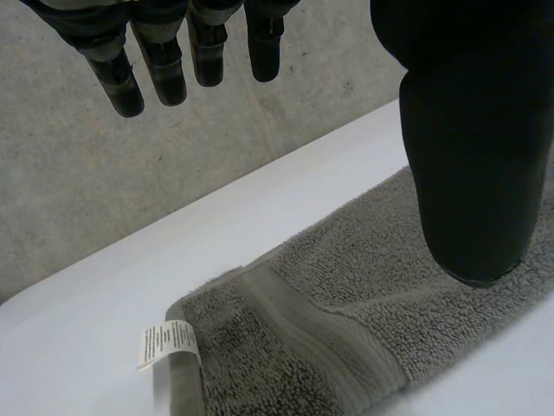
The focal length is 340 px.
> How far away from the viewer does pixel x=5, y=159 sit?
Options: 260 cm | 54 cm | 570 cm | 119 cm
54 cm
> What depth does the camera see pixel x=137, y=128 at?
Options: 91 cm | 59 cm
59 cm
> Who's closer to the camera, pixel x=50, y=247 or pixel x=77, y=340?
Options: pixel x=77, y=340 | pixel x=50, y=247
pixel x=77, y=340
